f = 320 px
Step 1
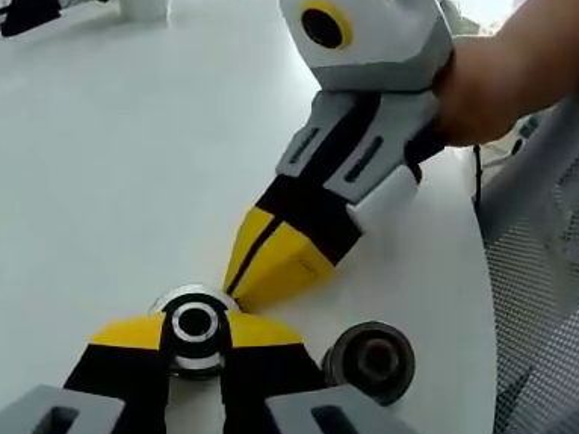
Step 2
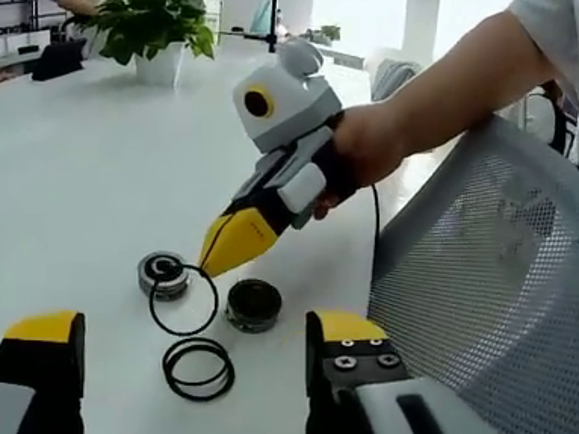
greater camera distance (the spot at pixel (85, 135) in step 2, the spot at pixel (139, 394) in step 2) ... spot at pixel (85, 135) in step 2
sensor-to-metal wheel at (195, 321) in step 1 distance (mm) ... 128
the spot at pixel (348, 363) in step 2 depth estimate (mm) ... 86
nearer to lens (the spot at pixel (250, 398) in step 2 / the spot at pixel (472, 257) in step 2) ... spot at pixel (250, 398) in step 2
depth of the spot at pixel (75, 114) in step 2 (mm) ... 529
